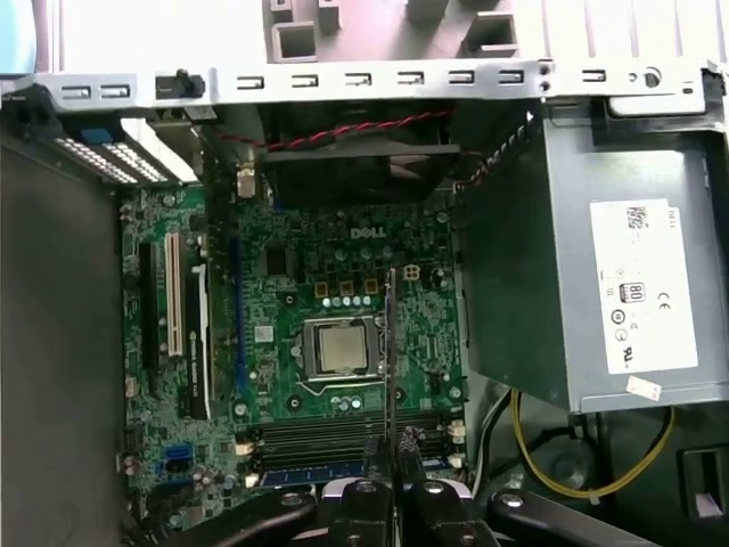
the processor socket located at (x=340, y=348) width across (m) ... 0.055
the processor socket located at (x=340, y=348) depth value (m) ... 0.328
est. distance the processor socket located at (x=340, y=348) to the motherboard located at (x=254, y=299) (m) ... 0.072
